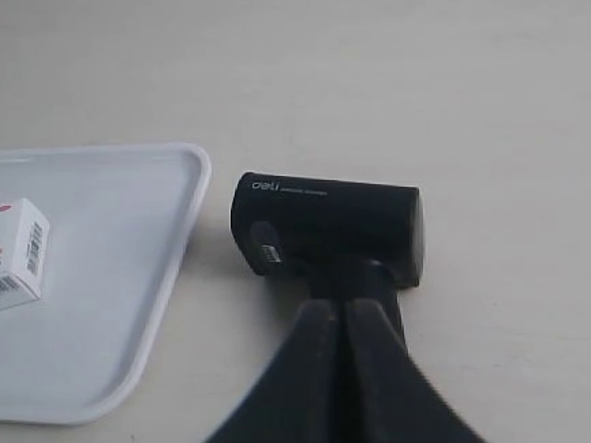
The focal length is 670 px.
1. How far off is the point at x=472, y=421 from the point at x=101, y=335? [centimeters] Format: JSON
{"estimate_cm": 20.8}
2. Can you see the scanner? Format: JSON
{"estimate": true}
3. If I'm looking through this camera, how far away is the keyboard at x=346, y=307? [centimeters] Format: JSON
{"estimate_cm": null}
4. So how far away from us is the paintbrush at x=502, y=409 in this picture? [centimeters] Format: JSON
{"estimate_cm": null}
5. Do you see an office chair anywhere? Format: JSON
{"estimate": false}
